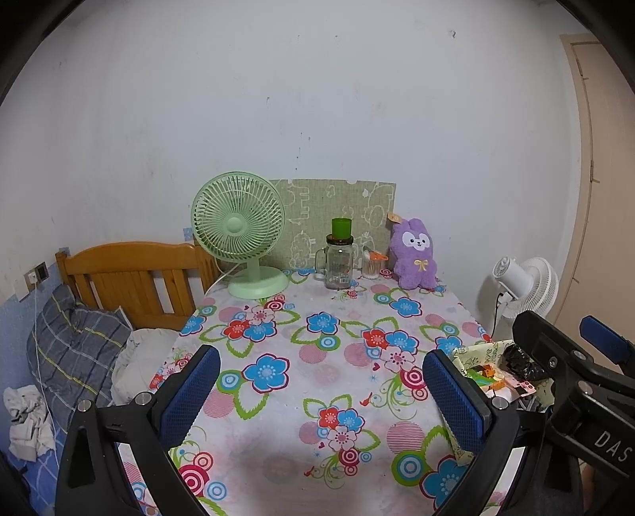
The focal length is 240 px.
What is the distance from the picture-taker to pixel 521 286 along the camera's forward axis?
0.64 m

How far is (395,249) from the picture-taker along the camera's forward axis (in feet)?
2.27

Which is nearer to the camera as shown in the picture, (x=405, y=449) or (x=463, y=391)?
(x=463, y=391)

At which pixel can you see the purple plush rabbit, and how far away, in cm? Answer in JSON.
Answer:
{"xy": [414, 254], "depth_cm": 65.4}

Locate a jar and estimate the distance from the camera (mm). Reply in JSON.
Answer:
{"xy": [339, 264], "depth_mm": 637}

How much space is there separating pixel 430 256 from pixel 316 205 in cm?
36.9

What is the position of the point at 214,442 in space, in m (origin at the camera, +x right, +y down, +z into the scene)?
(-0.149, 0.232, 0.263)

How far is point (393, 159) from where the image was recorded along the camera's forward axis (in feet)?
2.12

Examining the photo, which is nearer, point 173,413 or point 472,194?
point 173,413

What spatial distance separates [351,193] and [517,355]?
0.60m

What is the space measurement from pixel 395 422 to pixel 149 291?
2.965ft

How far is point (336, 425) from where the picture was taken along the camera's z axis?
1.004 ft

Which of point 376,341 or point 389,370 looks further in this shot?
point 376,341

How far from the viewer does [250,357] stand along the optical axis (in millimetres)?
429

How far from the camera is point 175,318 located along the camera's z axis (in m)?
0.81

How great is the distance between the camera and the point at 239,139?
0.60m

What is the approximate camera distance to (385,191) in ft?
2.27

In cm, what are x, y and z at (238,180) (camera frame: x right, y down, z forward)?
(-16.8, -20.0, 45.4)

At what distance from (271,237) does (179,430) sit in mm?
499
